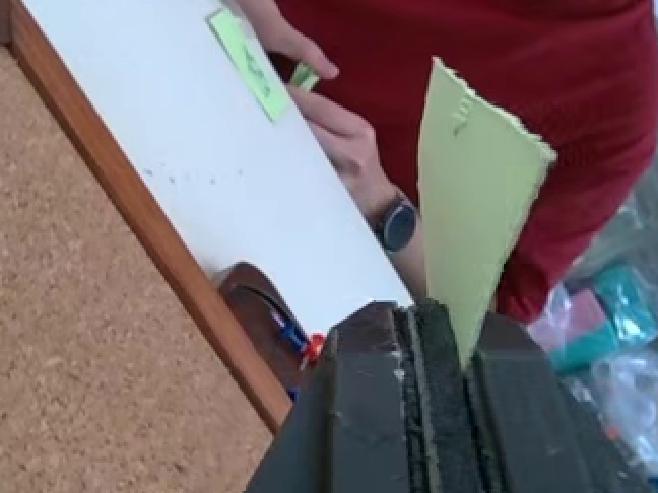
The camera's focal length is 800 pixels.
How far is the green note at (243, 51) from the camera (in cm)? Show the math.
Physical span ≈ 8.3 cm
Endpoints: (219, 10), (281, 113)
Span in the image = √((281 − 219)² + (113 − 10)²) = 120 px
Distance from the camera = focal length × physical span / span in the image = 800 × 8.3 / 120 = 55.3 cm
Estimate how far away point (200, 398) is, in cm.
25.2
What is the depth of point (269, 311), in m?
0.34
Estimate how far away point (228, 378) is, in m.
0.28
